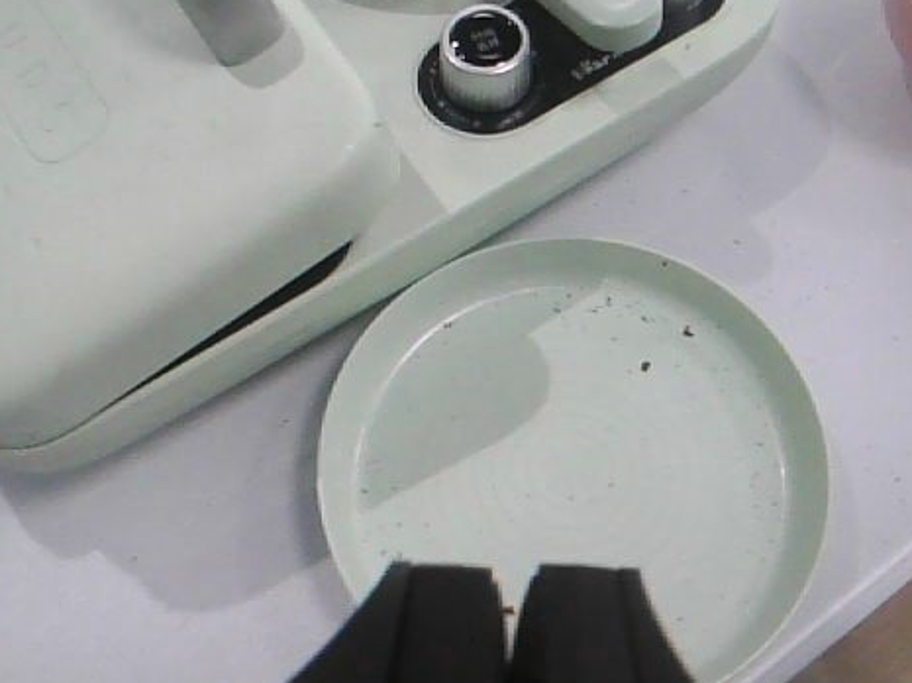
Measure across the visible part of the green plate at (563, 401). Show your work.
Actual size ≈ 18.4 cm
Opposite edges: (336, 381), (826, 507)
Size in pixels = √((826 - 336)² + (507 - 381)²) = 506 px
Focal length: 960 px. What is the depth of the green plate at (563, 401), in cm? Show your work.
Depth = focal length × actual size / size in pixels = 960 × 18.4 / 506 = 34.9 cm
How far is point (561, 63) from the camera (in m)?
0.363
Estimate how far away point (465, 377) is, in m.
0.375
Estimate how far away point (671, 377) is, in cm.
37.7
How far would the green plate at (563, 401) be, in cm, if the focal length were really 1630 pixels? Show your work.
Depth = focal length × actual size / size in pixels = 1630 × 18.4 / 506 = 59.3 cm
